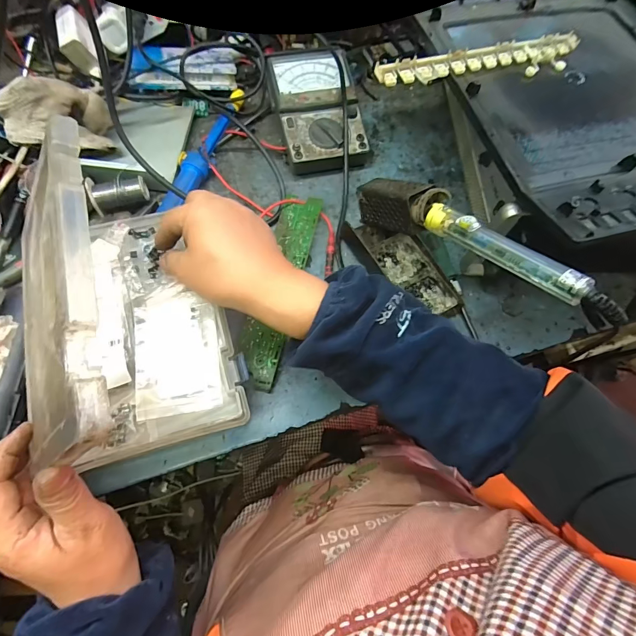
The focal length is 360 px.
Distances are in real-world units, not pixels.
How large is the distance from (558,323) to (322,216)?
31.9 cm

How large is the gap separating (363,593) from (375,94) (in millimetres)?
647

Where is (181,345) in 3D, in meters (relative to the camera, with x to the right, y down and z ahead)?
(-0.125, 0.025, 0.333)

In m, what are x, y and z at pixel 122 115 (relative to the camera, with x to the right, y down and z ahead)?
(-0.279, -0.289, 0.517)

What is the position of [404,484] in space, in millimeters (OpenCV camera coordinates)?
(81, 157, 343)

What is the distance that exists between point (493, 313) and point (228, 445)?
34.0 centimetres

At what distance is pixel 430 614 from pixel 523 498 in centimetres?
10.5

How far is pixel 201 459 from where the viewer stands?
0.36 m

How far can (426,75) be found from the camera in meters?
0.36

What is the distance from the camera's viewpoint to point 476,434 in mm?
274

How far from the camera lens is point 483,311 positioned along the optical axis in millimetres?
441

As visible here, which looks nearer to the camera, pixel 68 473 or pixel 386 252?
pixel 68 473

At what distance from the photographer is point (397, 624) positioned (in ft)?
0.65

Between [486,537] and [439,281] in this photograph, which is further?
[439,281]

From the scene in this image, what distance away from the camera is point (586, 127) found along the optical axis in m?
0.36

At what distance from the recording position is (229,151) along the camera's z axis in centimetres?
52.7

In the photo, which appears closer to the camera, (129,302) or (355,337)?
(355,337)

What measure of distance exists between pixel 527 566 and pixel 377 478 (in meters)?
0.18

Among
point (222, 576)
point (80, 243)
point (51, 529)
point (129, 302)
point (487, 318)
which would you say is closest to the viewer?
point (80, 243)

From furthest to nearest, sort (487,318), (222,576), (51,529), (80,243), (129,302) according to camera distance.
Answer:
(487,318) > (222,576) > (129,302) > (51,529) > (80,243)

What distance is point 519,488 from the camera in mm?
257

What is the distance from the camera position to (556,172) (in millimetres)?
333
